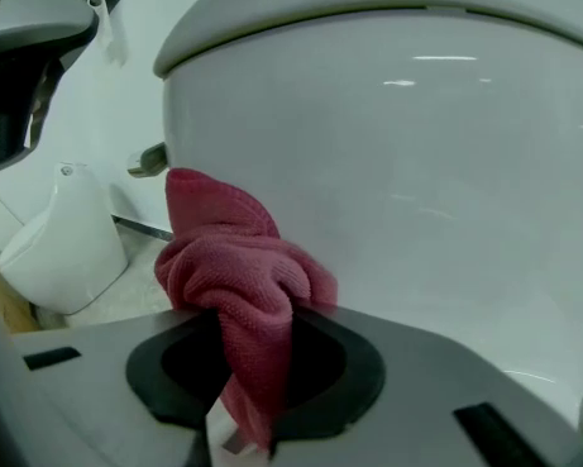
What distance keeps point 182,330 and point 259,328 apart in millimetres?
32

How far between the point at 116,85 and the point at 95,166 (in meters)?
0.710

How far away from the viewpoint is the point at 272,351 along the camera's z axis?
84 millimetres

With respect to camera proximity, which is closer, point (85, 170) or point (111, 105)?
point (111, 105)

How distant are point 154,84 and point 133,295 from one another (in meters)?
0.850

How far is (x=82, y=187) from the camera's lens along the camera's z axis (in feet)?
1.596

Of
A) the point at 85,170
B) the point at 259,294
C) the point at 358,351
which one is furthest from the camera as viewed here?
the point at 85,170

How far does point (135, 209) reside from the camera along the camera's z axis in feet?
2.754

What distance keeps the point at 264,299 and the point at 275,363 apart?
0.035 m

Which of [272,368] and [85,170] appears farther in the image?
[85,170]

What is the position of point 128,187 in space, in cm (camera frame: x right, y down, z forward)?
(-80.4, -20.2, 71.9)

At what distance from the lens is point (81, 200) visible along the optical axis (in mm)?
492

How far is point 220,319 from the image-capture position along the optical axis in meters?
0.081

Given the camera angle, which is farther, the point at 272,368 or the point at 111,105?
the point at 111,105

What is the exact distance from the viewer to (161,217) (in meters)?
0.774

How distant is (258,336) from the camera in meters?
0.080

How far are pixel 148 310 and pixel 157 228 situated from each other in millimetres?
446

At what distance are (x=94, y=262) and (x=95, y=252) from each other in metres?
0.050

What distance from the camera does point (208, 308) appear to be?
8.3cm

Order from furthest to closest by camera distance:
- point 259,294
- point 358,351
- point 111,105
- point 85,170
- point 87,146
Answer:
point 87,146, point 85,170, point 111,105, point 259,294, point 358,351

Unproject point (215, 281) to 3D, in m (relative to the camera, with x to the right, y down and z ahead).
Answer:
(-0.034, 0.023, 0.082)

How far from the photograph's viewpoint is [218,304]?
8.1cm

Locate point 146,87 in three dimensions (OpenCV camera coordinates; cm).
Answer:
(-39.8, -39.8, 33.9)
